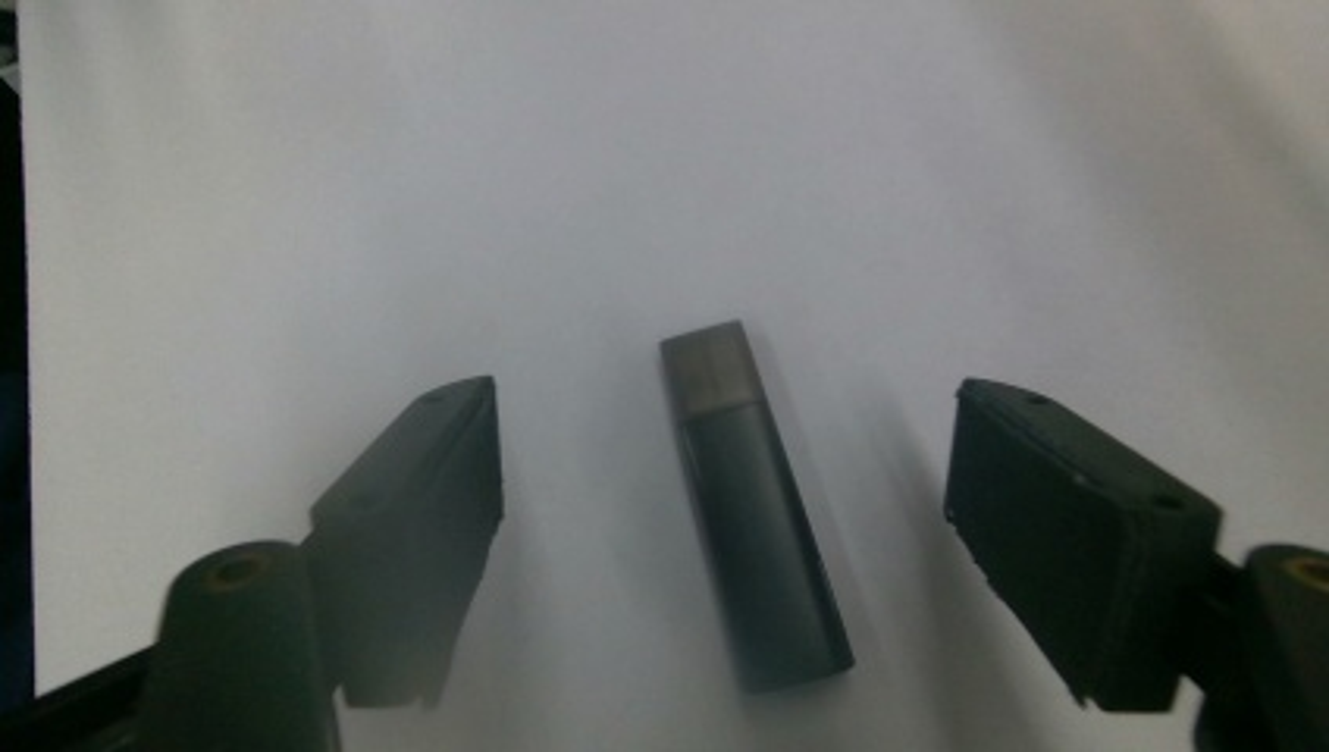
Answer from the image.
To grasp the small dark flat stick, what opening width is needed (inches)?

About 0.7 in.

how long is the small dark flat stick
[inches]

Roughly 2.5 in.

